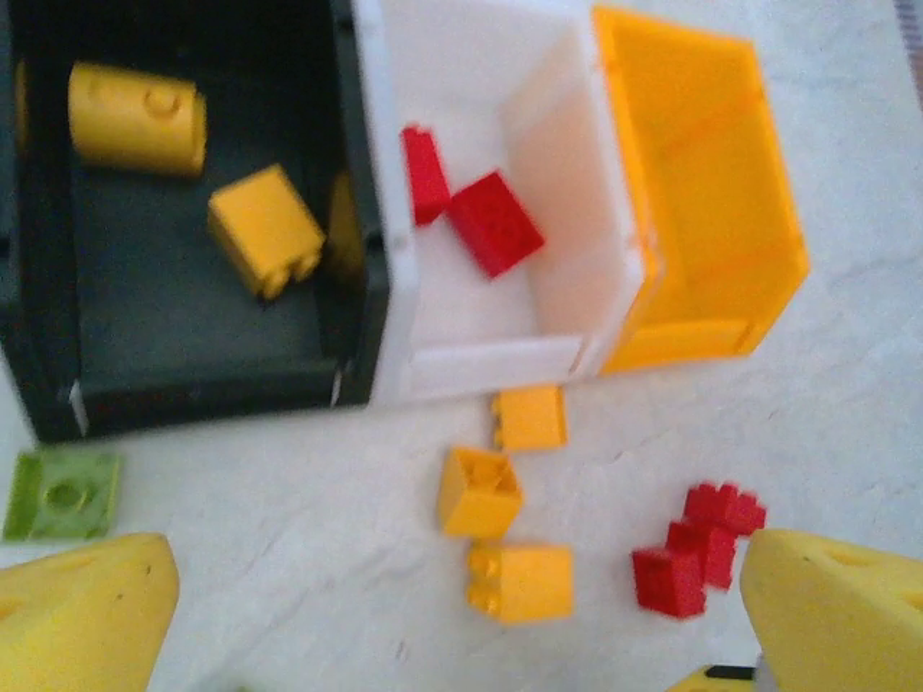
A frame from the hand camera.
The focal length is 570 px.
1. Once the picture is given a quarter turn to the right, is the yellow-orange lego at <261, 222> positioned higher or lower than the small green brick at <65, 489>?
lower
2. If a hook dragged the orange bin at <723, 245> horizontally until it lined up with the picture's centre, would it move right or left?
left
